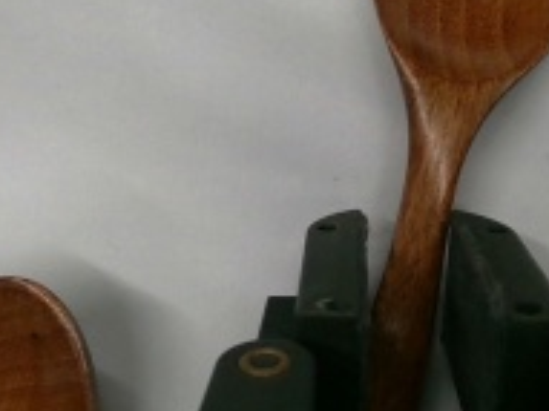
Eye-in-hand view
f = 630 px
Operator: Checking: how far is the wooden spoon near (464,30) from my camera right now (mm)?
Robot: approx. 97 mm
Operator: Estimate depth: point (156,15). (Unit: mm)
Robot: approx. 132 mm
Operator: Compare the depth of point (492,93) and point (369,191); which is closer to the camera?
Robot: point (492,93)
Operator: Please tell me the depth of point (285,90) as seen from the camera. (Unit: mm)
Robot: approx. 124 mm
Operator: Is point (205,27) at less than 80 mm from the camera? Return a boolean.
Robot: false
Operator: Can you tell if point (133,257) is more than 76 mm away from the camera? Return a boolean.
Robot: true
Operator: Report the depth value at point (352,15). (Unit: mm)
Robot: approx. 127 mm
